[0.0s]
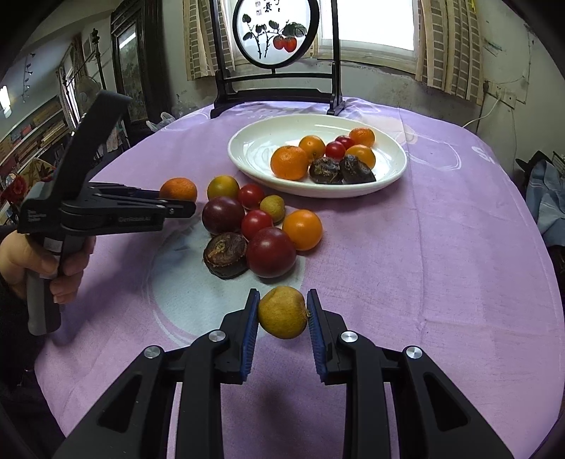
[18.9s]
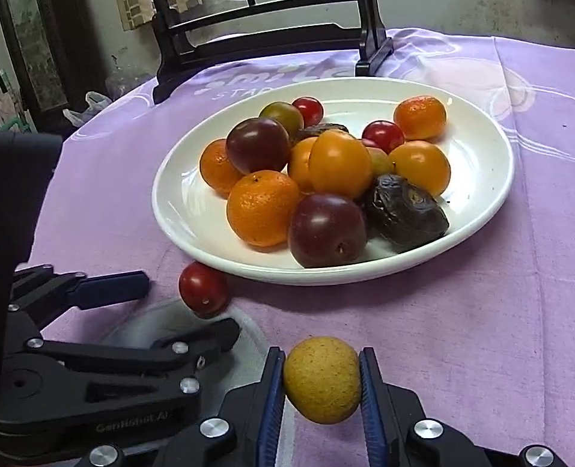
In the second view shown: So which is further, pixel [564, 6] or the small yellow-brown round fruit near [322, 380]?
pixel [564, 6]

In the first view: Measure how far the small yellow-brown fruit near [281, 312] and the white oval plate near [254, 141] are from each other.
Roughly 30.3 cm.

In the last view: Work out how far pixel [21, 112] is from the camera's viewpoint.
Close to 143.5 cm.

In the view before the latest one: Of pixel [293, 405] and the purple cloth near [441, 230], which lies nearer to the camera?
Pixel [293, 405] is closer.

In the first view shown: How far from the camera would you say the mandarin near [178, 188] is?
Looks like 20.4 cm.

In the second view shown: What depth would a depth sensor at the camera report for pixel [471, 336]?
The camera is 15.3 cm from pixel [471, 336].

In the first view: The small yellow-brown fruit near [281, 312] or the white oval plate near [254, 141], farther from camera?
Probably the white oval plate.

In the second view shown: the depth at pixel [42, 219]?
Around 35.4 cm.

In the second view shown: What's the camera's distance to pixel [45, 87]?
Looks like 139.8 cm.

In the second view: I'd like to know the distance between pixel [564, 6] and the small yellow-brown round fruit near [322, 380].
About 111.7 cm.

